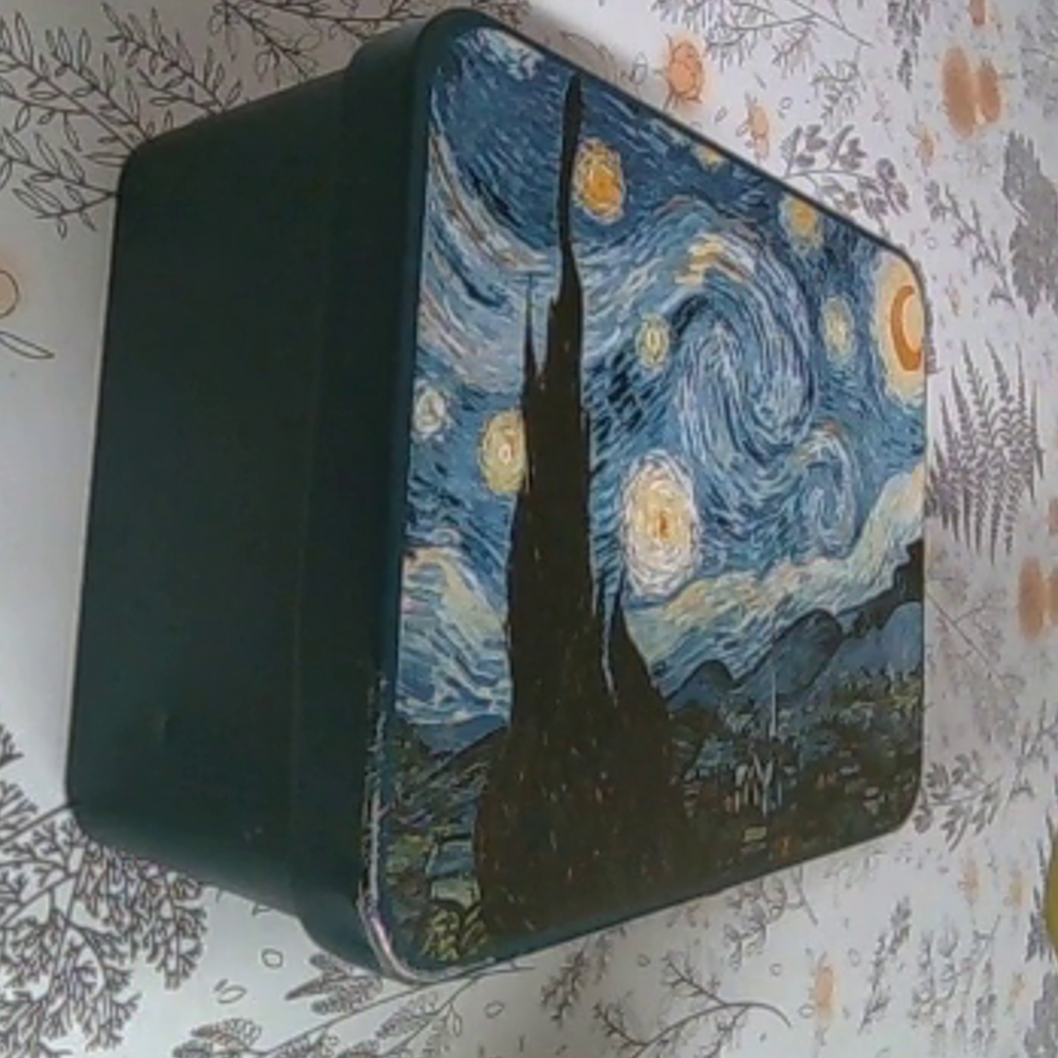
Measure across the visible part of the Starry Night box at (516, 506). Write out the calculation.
Physical size ≈ 12.6 cm
Edges: (477, 965), (555, 56)
Size in the image = √((555 − 477)² + (965 − 56)²) = 912 px
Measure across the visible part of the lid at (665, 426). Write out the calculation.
Physical size ≈ 12.5 cm
Edges: (636, 912), (683, 132)
Size in the image = √((683 − 636)² + (912 − 132)²) = 781 px
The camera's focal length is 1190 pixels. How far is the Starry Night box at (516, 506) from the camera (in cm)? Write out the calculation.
Distance from the camera = focal length × physical size ÷ size in the image = 1190 × 12.6 ÷ 912 = 16.4 cm
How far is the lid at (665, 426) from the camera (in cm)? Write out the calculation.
Distance from the camera = focal length × physical size ÷ size in the image = 1190 × 12.5 ÷ 781 = 19.0 cm
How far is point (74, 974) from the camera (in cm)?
19.3
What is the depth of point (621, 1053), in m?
0.302
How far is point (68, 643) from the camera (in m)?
0.195
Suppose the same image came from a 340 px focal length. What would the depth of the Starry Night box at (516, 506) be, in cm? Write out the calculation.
Distance from the camera = focal length × physical size ÷ size in the image = 340 × 12.6 ÷ 912 = 4.7 cm
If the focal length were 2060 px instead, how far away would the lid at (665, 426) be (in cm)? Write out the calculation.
Distance from the camera = focal length × physical size ÷ size in the image = 2060 × 12.5 ÷ 781 = 33.0 cm
